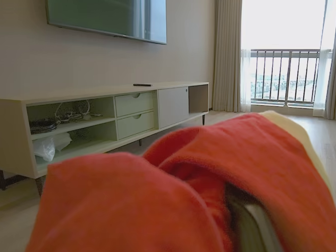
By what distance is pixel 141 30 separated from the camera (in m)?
2.19

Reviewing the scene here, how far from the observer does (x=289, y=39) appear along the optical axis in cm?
332.4

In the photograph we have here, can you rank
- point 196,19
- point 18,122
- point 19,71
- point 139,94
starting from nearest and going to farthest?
1. point 18,122
2. point 19,71
3. point 139,94
4. point 196,19

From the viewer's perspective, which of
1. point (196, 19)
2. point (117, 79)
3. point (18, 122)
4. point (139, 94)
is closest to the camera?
point (18, 122)

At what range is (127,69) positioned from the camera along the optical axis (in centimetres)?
223.8

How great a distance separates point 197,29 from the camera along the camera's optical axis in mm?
3219

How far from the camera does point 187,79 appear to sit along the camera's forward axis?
3140mm

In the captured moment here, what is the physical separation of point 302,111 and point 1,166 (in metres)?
3.34

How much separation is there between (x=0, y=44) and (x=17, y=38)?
0.10 meters

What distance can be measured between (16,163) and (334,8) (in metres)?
3.64

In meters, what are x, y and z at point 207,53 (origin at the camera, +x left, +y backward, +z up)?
(-0.565, -3.552, 1.042)

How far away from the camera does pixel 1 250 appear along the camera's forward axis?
3.487 ft

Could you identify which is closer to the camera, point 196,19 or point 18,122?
point 18,122

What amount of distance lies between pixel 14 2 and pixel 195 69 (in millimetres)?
2179

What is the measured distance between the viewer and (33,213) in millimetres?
1302

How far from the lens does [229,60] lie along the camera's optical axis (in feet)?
11.81

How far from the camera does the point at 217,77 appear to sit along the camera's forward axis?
3.76 meters

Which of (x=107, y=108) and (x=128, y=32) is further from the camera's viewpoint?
(x=128, y=32)

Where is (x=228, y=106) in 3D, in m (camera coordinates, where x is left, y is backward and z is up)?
(-0.911, -3.760, 0.292)

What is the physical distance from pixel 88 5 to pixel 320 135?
232.4 centimetres

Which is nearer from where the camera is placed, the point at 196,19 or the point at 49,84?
the point at 49,84

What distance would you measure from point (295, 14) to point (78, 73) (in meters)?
2.99

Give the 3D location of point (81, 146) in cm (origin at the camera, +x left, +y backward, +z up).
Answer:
(49.1, -161.0, -11.9)
